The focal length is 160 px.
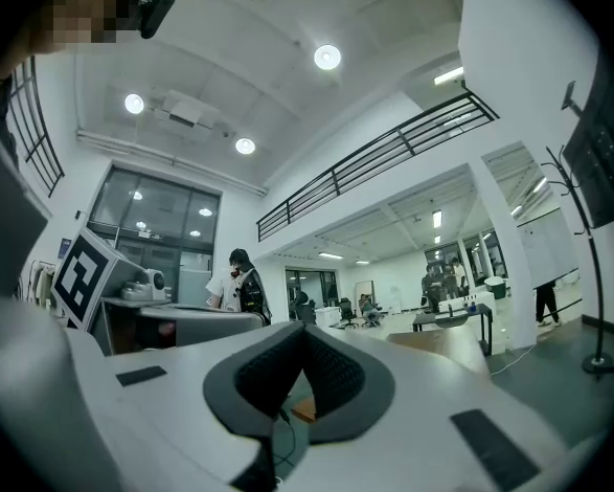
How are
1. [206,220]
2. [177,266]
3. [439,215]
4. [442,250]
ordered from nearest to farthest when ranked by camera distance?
[439,215], [177,266], [206,220], [442,250]

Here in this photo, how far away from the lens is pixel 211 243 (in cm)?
416.0

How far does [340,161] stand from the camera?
9.717 feet

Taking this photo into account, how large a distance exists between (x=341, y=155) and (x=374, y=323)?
17.153ft

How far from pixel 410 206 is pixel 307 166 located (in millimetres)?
2696

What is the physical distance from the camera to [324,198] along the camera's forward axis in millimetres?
3226

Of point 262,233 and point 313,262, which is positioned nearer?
point 262,233

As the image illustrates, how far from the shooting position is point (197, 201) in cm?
413.5

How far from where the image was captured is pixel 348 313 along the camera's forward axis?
5570 mm

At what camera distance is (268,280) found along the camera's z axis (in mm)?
4892

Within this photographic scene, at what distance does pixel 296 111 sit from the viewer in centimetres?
348.6

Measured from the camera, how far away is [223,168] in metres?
4.37

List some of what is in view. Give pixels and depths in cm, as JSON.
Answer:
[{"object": "table", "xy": [436, 342], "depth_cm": 62.9}]

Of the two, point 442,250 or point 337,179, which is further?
point 442,250

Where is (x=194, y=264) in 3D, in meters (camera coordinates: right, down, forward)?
(-3.006, 0.484, 3.694)

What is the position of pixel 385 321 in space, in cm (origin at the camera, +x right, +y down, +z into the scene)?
(278.5, 270.3, 496.5)

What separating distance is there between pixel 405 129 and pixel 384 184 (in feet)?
4.13

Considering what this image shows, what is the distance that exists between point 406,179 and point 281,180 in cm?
364.3
